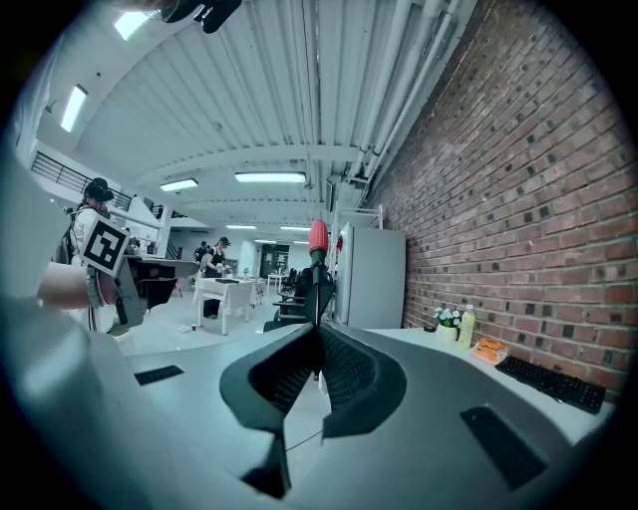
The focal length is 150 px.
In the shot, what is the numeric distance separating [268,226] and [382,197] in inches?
137.02

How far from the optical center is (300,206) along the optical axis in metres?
3.806

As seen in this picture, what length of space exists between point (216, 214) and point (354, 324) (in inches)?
201.27

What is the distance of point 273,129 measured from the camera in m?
1.681

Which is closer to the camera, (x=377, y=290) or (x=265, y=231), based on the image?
(x=377, y=290)

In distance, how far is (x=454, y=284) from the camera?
70.7 cm

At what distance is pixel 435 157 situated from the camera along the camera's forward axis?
2.791 ft

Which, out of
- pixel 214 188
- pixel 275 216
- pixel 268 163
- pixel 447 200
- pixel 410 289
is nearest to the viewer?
pixel 447 200

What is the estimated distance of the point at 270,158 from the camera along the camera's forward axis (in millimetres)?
1991

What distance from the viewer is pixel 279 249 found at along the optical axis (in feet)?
15.125

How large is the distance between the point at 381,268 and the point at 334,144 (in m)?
1.884

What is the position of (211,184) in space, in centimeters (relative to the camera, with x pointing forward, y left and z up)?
(297.6, 253.2, 160.7)

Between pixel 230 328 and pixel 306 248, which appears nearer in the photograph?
pixel 230 328

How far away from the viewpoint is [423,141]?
0.963m

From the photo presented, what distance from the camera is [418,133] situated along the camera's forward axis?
1.007m

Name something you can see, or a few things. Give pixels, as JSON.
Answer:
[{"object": "red handle", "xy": [318, 240]}]

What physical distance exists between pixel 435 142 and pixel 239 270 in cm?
503.5

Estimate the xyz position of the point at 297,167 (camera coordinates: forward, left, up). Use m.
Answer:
(2.482, 0.369, 1.514)
